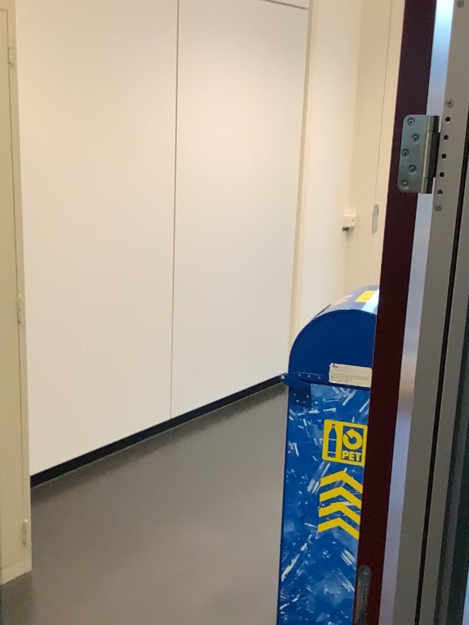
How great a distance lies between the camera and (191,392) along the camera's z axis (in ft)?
14.9

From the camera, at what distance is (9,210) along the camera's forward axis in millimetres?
2665

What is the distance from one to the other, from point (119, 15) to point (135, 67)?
0.22m

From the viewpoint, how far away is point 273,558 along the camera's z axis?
10.3 ft

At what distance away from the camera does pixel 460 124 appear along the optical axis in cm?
131

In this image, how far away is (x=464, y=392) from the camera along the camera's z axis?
1397 mm

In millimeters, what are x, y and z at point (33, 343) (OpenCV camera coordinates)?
(-753, 118, 3252)

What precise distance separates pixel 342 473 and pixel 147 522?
118cm

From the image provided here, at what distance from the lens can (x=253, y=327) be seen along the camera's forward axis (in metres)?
4.92

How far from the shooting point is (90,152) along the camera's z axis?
361 centimetres

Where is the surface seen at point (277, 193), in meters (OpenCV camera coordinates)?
(0.24, -0.67, 4.87)

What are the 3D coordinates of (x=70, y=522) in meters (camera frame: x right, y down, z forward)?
(-0.64, 0.82, 3.36)

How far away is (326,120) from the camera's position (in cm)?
501

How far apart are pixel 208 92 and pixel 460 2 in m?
3.01

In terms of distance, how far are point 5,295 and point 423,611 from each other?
65.2 inches

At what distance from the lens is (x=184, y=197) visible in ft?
13.8

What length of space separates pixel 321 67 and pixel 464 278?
12.4 ft
